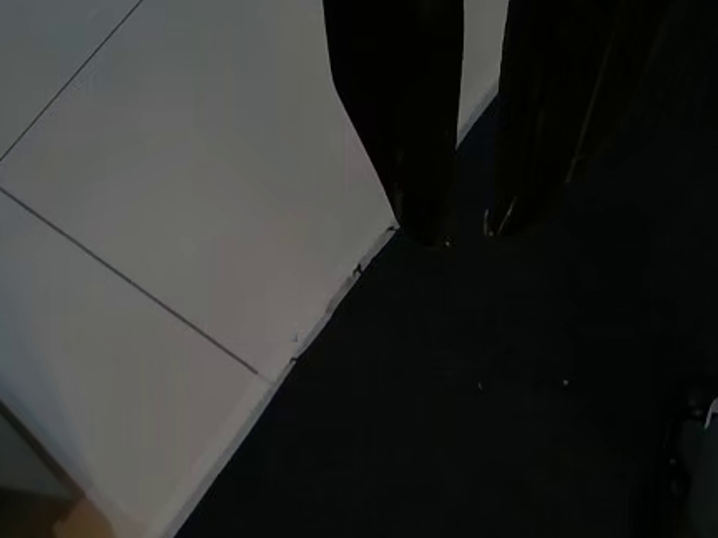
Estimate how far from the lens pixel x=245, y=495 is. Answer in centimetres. 59.5 centimetres
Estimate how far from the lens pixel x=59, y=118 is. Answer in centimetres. 93.1 centimetres
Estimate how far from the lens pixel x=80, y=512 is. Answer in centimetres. 63.6 centimetres
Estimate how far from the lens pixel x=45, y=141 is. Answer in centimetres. 91.8 centimetres
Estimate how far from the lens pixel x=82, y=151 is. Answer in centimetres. 89.4 centimetres
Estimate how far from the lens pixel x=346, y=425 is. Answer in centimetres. 60.4 centimetres
